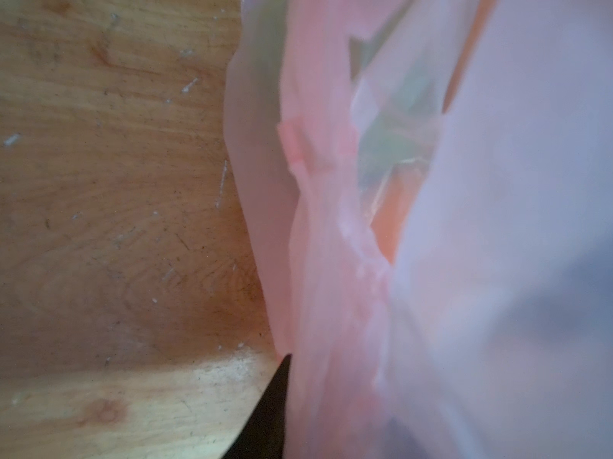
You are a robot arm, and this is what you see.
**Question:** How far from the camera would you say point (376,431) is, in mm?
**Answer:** 78 millimetres.

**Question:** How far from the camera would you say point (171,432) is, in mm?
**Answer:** 131 millimetres.

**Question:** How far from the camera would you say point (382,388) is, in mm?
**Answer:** 79 millimetres.

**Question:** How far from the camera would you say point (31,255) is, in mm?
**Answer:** 115 millimetres.

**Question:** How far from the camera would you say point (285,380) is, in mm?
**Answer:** 81 millimetres.

